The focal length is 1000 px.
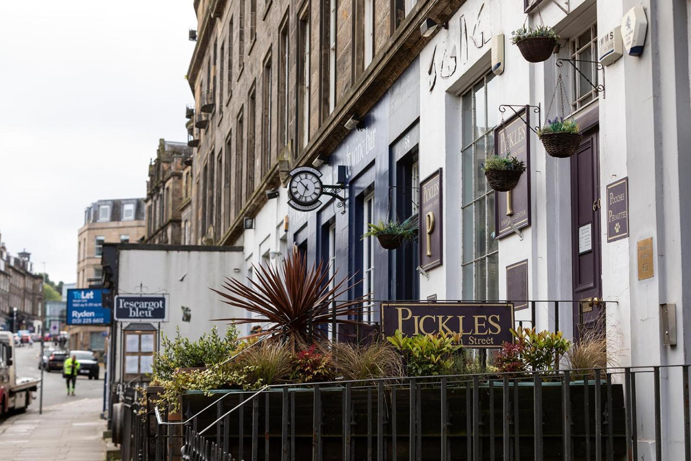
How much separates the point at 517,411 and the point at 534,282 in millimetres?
2412

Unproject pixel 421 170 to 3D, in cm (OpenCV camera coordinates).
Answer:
(98, -77, 1293)

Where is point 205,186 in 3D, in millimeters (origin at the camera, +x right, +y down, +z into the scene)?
(-5291, -1668, 37938)

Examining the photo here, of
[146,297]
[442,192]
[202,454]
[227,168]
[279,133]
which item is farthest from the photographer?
[227,168]

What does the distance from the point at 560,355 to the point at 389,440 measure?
5.07 feet

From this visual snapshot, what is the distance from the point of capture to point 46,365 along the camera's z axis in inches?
2544

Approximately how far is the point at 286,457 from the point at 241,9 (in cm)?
2455

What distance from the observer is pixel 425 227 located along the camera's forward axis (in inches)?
495

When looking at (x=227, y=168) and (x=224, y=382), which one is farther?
(x=227, y=168)

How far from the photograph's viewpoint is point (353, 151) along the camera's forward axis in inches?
676

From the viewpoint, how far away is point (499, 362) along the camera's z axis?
8.18 m

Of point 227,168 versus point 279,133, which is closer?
point 279,133

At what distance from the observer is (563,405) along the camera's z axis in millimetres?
7051

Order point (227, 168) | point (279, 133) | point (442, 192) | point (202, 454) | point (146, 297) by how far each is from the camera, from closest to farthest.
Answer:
1. point (202, 454)
2. point (442, 192)
3. point (146, 297)
4. point (279, 133)
5. point (227, 168)

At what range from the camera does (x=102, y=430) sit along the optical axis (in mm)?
24422

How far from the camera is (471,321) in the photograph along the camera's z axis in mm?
8617

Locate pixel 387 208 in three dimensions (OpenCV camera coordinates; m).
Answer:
(0.62, -0.32, 14.63)

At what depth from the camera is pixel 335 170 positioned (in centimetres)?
1830

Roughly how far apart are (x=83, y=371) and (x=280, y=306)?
48035 millimetres

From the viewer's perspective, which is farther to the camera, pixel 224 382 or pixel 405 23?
pixel 405 23

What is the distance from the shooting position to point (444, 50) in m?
12.2

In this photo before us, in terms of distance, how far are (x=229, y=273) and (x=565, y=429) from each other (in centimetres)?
2173

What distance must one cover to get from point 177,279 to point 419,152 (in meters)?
15.4
